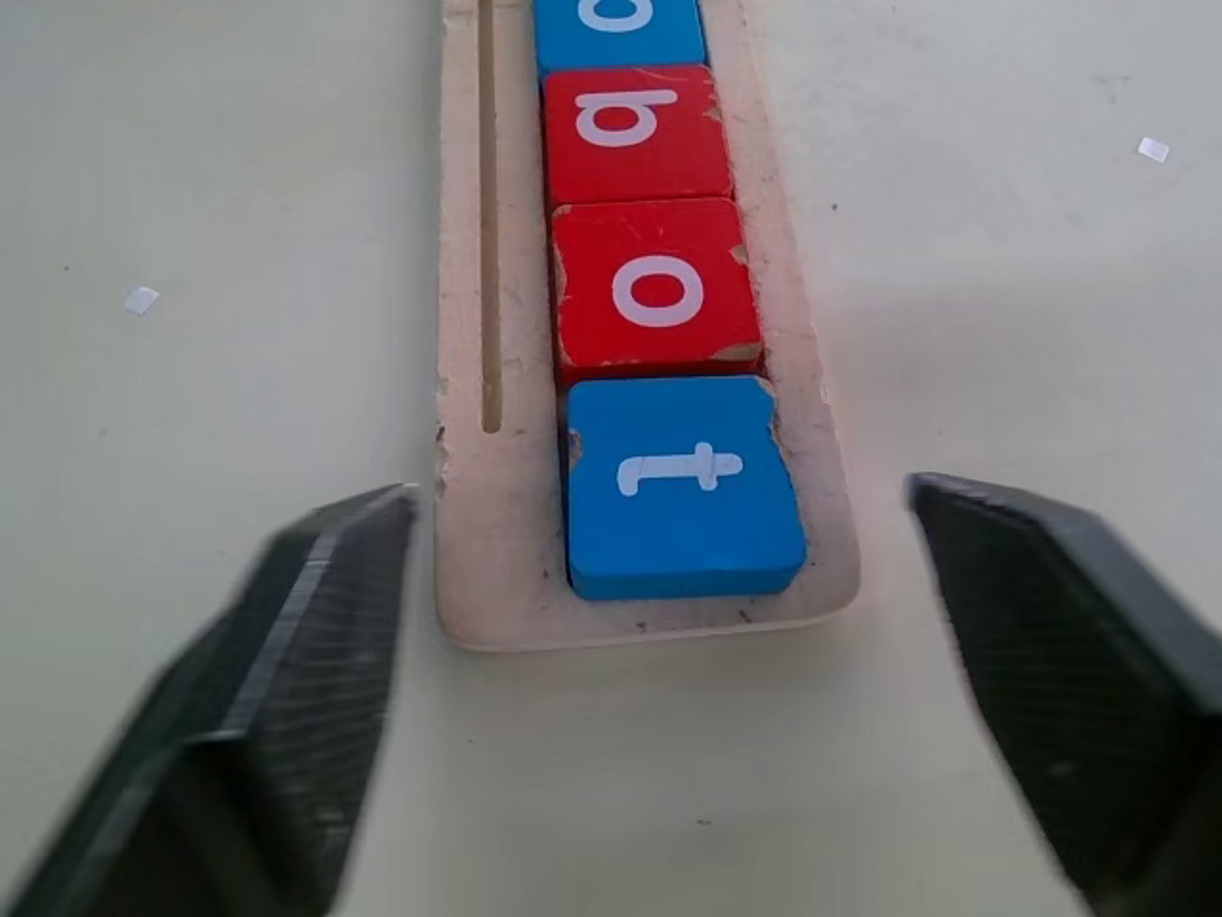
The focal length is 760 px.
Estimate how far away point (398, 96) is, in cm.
14.5
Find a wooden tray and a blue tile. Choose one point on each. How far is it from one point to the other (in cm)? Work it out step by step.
Wooden tray: at (506, 600), depth: about 10.4 cm
Blue tile: at (680, 491), depth: about 10.1 cm
Offset in the image plane: about 2.8 cm
Depth offset = 10.4 - 10.1 = 0.3 cm
Distance = sqrt(offset in the image plane^2 + depth offset^2) = sqrt(2.8^2 + 0.3^2) = 2.8 cm
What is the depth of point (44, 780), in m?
0.098
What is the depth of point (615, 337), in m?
0.113
